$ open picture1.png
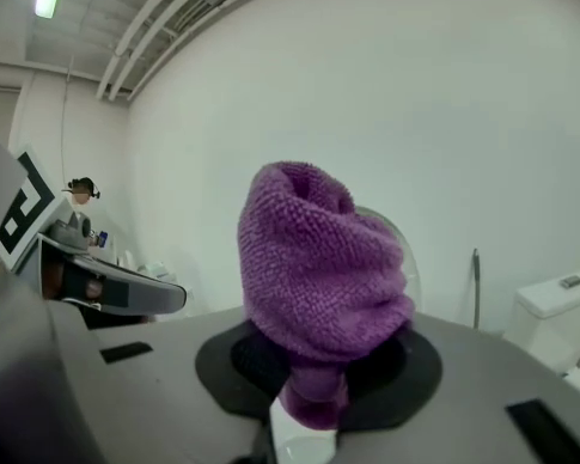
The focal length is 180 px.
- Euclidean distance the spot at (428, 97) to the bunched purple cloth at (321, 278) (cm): 82
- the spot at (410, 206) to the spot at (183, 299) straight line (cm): 71
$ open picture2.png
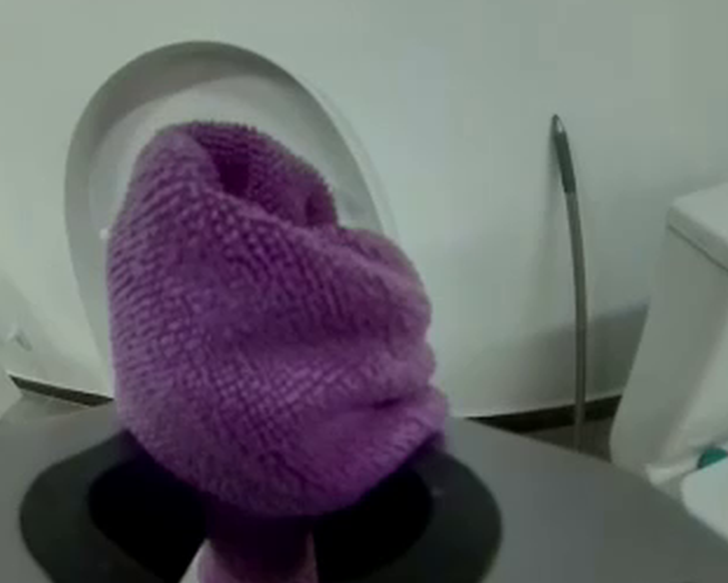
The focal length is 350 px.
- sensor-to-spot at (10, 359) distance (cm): 112
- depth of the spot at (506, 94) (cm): 51
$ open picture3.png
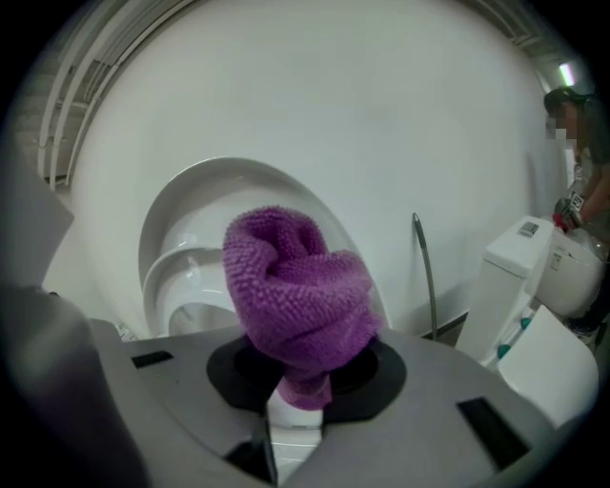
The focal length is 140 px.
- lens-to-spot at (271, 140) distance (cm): 38
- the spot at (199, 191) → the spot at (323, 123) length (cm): 40
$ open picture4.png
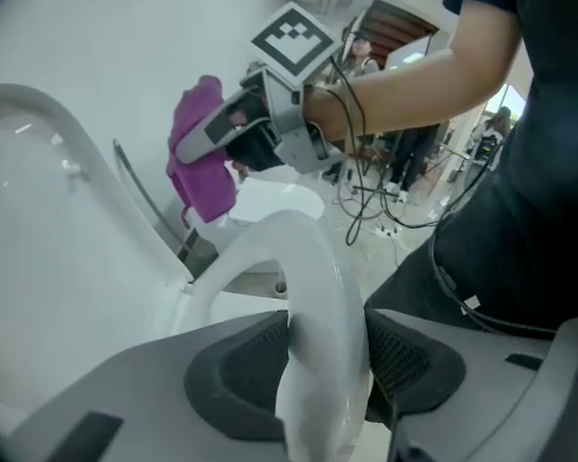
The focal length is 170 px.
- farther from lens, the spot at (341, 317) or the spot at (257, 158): spot at (257, 158)
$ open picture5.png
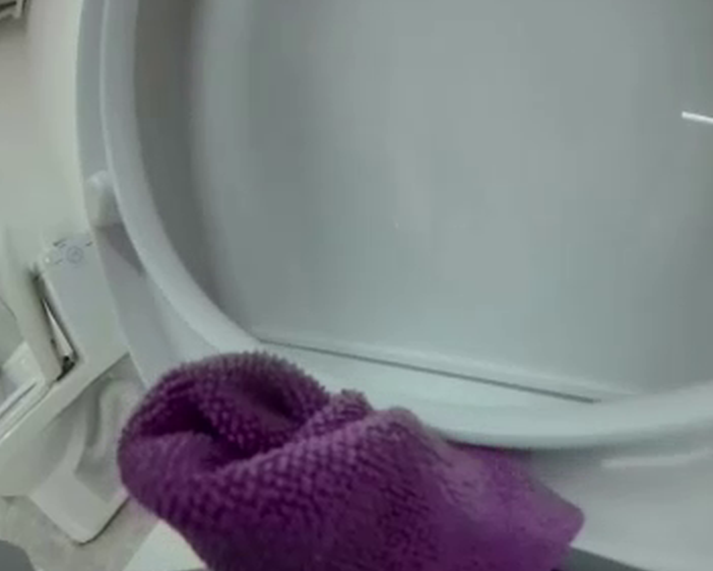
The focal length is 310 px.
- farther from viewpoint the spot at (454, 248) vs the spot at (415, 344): spot at (415, 344)
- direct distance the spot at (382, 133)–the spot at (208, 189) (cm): 13
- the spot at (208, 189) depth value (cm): 20
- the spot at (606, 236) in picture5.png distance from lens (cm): 8
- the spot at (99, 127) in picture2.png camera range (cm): 28
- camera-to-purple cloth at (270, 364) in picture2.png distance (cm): 5
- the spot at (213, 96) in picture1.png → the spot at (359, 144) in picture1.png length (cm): 100
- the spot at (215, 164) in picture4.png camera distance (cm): 19
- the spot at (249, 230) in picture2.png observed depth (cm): 5
